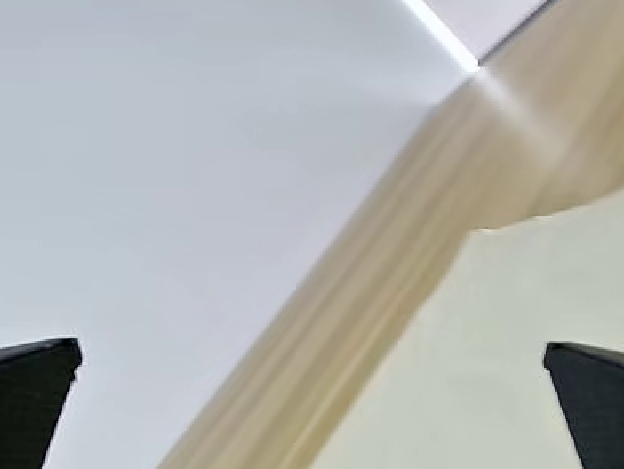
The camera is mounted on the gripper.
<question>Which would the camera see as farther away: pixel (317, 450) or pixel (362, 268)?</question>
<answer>Pixel (362, 268).</answer>
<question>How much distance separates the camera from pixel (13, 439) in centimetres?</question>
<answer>7.3 cm.</answer>
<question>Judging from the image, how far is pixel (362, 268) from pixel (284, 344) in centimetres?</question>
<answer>14.3 cm.</answer>
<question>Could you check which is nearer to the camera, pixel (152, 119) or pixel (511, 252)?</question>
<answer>Pixel (511, 252).</answer>
